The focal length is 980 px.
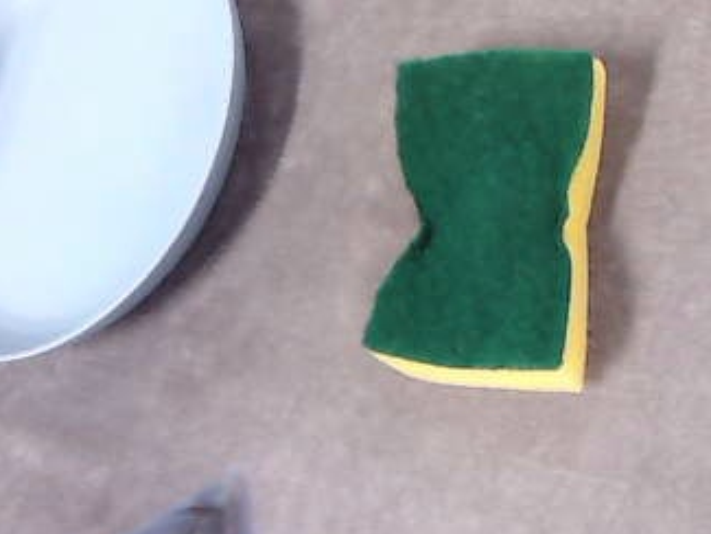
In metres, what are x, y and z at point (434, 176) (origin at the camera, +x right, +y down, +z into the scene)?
(0.025, -0.029, 0.314)

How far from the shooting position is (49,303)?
1.384 feet

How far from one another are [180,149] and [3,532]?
0.552 ft

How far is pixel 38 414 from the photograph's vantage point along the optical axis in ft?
1.382

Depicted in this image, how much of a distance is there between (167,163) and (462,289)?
0.161 meters

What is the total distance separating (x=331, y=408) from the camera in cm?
34.9

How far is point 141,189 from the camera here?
0.414 meters

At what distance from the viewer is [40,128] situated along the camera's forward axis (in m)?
0.453

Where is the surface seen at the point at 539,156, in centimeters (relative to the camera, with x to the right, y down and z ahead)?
(5.5, -3.4, 29.6)

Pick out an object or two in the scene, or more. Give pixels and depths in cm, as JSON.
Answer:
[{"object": "plate", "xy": [47, 117], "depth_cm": 45.2}, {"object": "sponge", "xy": [488, 217], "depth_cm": 29.7}]

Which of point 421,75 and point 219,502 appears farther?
point 421,75

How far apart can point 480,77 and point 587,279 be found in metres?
0.071

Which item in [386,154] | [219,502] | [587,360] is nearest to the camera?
[219,502]

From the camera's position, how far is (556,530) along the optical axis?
0.296 m

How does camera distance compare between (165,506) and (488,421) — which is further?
(165,506)

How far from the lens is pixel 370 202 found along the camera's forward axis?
361 mm

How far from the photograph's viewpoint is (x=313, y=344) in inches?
14.16

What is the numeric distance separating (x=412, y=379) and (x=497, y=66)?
0.354 feet
